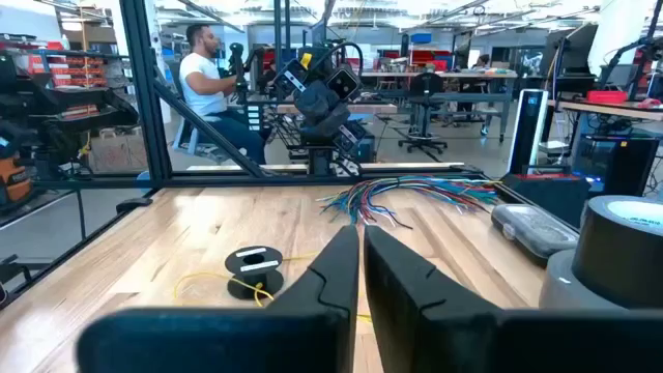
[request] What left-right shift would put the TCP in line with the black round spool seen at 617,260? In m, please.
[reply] 0.234 meters to the right
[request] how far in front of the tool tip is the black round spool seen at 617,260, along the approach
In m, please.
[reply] 0.148 meters
